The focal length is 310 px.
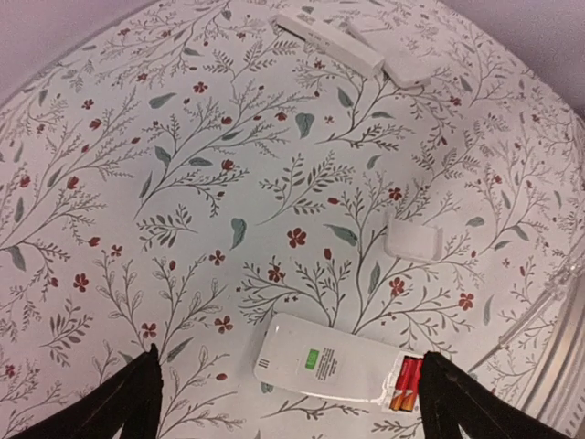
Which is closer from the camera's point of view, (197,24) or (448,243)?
(448,243)

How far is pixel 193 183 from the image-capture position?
10.75 inches

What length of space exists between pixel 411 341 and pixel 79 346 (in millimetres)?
283

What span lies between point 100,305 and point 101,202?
96 mm

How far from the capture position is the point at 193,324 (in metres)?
0.228

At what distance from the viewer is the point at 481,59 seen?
39.3 cm

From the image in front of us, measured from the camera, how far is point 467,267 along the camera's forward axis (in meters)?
0.262

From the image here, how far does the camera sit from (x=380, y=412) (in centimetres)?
21.0

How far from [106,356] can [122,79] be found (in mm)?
309

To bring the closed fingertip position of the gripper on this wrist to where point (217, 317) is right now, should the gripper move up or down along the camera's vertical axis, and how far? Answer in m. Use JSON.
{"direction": "down", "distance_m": 0.029}

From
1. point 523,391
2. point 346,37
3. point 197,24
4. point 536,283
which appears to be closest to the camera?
point 523,391

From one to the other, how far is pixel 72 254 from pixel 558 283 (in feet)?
1.653

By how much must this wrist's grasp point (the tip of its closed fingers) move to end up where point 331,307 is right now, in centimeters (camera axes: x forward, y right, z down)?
(14.7, 3.3, 2.2)

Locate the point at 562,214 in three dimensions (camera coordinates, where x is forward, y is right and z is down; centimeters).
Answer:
(29.6, 35.2, -0.1)

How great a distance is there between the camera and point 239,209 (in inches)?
10.52

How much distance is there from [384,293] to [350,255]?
0.142 feet

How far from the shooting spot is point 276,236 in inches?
10.26

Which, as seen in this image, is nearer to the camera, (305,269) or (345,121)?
(305,269)

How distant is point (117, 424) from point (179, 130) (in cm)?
28.0

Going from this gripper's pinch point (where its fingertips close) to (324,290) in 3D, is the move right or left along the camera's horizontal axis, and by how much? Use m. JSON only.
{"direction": "right", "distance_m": 0.028}

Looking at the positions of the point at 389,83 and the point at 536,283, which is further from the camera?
the point at 389,83

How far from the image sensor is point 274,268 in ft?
0.820

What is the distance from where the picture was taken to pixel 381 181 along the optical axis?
0.289m

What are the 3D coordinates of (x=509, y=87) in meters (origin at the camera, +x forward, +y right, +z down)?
(0.376, 0.343, -0.200)

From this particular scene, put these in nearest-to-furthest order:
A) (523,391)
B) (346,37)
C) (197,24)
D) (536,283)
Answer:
(523,391) < (536,283) < (346,37) < (197,24)

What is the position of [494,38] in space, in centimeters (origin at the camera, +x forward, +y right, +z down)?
(45.4, 40.1, -34.6)

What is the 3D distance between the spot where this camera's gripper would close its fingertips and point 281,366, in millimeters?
125
